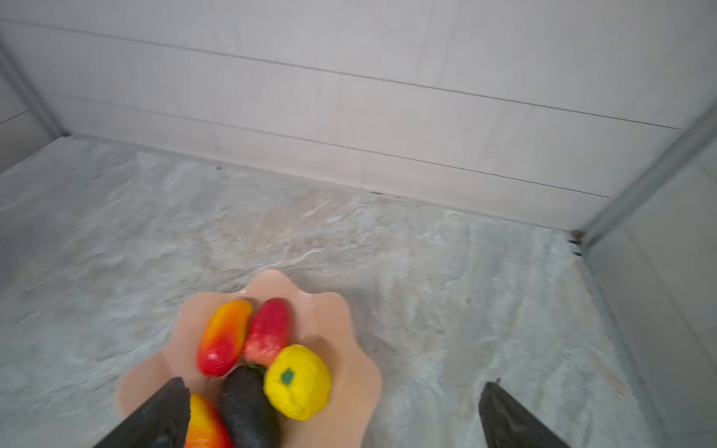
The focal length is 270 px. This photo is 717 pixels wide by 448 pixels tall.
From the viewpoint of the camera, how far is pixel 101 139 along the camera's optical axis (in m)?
0.61

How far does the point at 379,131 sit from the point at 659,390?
538 mm

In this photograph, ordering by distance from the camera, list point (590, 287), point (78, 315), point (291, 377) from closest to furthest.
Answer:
point (291, 377), point (78, 315), point (590, 287)

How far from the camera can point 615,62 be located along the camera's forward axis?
0.38 m

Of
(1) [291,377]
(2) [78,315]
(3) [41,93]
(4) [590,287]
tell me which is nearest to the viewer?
(1) [291,377]

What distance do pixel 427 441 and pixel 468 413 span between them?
59mm

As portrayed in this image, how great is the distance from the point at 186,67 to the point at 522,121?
581mm

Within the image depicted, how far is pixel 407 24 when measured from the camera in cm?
38.9

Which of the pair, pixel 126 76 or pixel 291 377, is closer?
pixel 291 377

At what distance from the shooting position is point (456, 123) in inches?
18.26

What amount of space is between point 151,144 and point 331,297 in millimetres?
566

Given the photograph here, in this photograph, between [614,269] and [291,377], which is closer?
[291,377]

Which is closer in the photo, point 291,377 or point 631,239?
point 291,377

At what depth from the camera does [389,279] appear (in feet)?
1.37

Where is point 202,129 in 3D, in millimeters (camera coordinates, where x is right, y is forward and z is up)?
(-325, 552, 183)

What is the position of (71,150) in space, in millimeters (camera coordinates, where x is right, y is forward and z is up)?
(-638, 574, 152)

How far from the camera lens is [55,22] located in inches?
18.53

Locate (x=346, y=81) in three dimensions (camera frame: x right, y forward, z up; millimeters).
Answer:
(-20, 451, 217)

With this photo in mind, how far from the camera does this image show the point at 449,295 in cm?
41.0

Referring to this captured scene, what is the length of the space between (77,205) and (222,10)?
412 mm

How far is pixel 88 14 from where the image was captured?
1.491 ft

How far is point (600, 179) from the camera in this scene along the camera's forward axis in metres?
0.48

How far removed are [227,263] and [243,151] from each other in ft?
0.86
